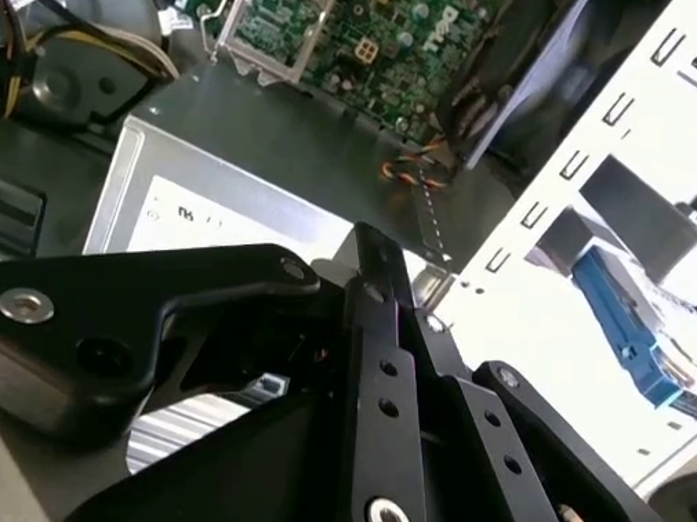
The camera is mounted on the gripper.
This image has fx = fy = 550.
* **farther from lens, pixel <345, 268> or pixel <638, 141>:** pixel <638, 141>
* **estimated depth of pixel <146, 488> (millimetres):** 60
* **viewer distance to pixel <349, 137> (millimetres):** 315
* **depth at pixel <25, 173> (millimetres):** 320
* **camera range to pixel <416, 105> (millimetres):** 335
* **d(pixel <521, 50>, pixel <349, 137>) (millimetres):** 123
* **pixel <521, 50> distance from viewpoint (millimetres):** 212
